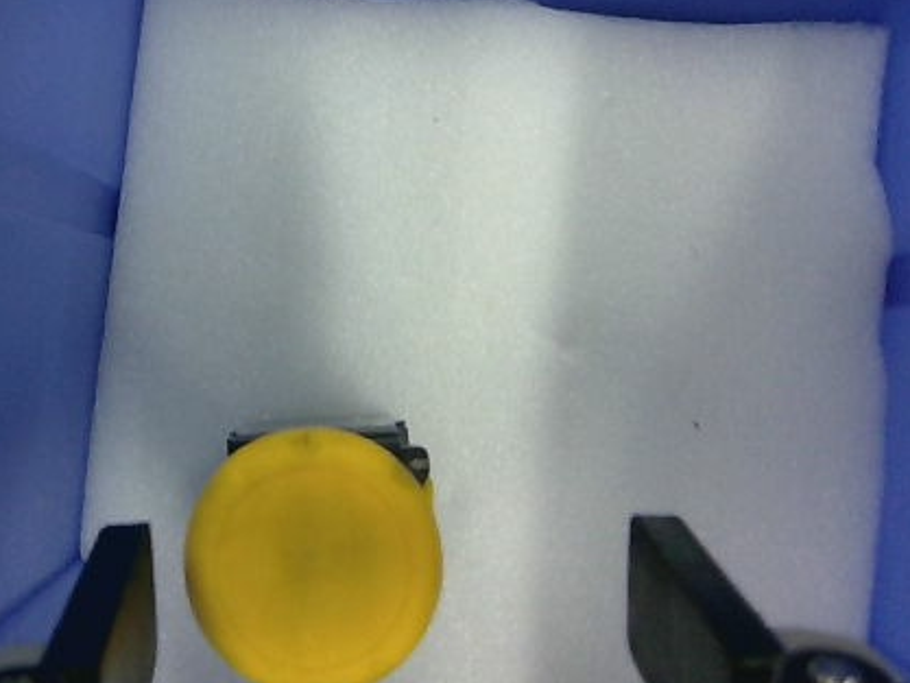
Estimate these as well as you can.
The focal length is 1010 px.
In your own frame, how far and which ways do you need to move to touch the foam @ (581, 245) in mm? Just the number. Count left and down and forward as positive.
[-48, -39, 72]
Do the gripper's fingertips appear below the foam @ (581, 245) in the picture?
yes
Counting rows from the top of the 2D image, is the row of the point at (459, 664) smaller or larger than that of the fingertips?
larger
